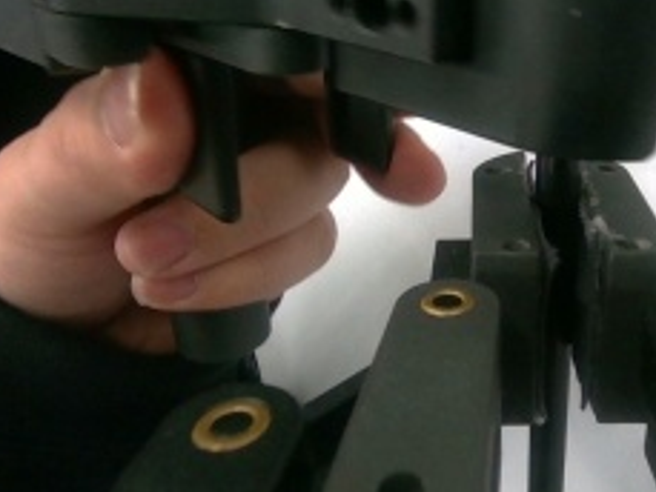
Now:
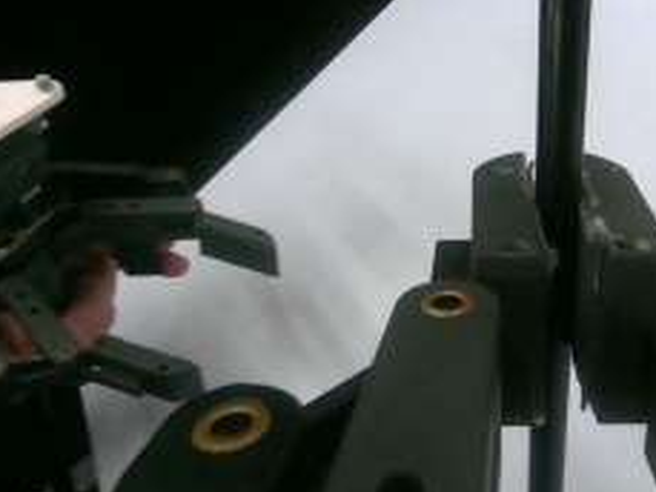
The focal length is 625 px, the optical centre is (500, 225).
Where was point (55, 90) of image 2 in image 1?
out of view
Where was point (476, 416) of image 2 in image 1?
on the gripper
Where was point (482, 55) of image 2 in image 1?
out of view
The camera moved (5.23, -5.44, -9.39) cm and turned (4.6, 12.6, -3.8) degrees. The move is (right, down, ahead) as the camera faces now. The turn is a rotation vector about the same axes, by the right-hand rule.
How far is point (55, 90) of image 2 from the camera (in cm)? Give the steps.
In image 1: out of view, so can't triangulate
Depth ≈ 23.7 cm
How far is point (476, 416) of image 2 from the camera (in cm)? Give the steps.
In image 1: it moves with the camera, so can't triangulate
Depth ≈ 5.7 cm
